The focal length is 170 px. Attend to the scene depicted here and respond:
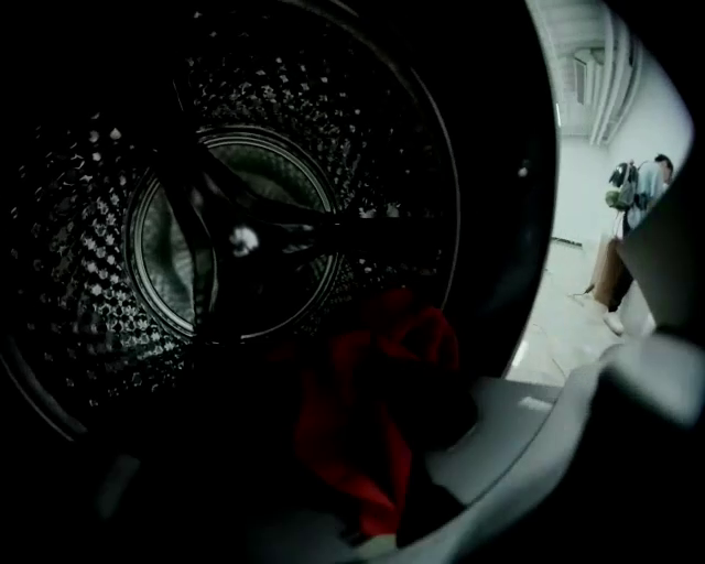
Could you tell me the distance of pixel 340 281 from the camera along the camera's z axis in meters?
0.474

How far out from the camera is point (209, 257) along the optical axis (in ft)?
1.008

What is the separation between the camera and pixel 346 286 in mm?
456

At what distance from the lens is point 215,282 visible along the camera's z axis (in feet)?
1.066

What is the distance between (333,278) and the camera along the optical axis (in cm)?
49.0

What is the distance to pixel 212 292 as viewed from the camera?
32.2cm

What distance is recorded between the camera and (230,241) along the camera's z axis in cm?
34.0

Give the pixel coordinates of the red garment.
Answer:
(369, 420)
